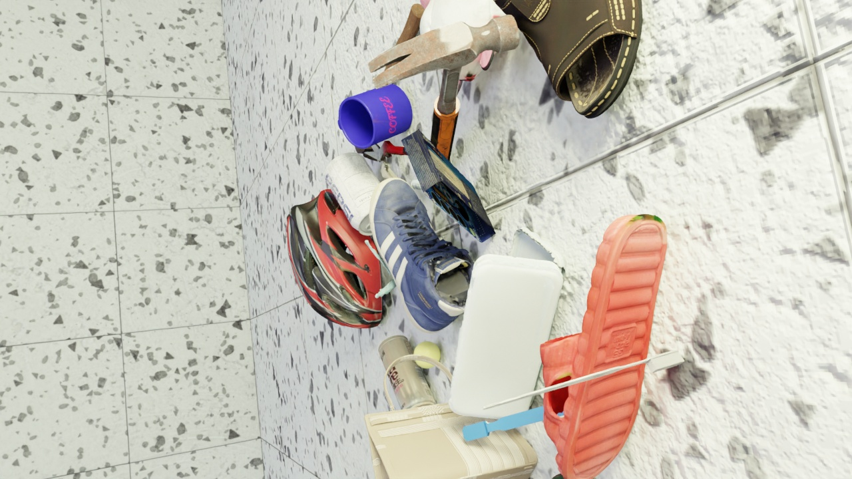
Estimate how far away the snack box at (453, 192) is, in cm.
71.3
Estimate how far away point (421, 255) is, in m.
0.777
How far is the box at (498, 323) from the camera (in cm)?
69.0
